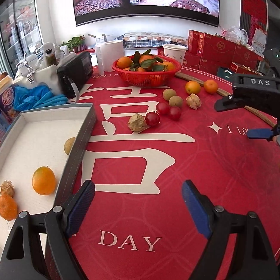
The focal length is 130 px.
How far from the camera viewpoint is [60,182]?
0.11 metres

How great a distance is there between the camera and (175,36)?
3.975ft

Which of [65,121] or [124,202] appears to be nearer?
[124,202]

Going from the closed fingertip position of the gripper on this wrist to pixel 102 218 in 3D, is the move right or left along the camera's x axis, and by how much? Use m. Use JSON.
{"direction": "left", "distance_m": 0.038}

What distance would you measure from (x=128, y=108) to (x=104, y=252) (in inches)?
8.82

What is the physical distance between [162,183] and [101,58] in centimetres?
36.4

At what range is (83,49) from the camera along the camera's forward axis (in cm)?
137.4

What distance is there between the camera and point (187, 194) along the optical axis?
0.09 metres

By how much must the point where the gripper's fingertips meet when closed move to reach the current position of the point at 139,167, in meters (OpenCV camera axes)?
(0.002, -0.008, 0.033)

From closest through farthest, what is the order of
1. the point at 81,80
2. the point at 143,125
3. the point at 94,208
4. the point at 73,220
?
the point at 73,220 < the point at 94,208 < the point at 143,125 < the point at 81,80

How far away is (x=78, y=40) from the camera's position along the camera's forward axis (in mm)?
1227

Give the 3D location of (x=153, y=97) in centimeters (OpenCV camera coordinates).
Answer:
(2.7, -8.6, 26.0)

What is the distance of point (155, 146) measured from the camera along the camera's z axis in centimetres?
18.1

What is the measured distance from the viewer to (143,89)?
0.28 metres

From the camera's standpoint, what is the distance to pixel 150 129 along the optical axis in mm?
202

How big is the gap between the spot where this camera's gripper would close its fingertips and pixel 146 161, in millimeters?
42

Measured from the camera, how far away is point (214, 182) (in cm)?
14.2

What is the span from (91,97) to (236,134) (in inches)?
11.94

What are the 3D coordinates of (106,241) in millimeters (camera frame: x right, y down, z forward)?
(-34, 104, 104)

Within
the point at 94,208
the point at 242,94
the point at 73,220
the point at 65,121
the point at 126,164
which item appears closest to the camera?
the point at 73,220

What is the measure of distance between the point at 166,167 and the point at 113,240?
106 millimetres

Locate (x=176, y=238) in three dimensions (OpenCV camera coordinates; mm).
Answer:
(39, 101, 104)

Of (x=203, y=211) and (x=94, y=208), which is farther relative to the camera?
(x=94, y=208)

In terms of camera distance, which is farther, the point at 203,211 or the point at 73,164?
the point at 73,164

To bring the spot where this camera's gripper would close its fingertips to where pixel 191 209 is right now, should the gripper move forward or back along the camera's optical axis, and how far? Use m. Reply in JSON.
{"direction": "back", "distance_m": 0.048}

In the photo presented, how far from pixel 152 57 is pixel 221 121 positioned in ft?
0.64

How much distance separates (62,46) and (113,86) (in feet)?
0.69
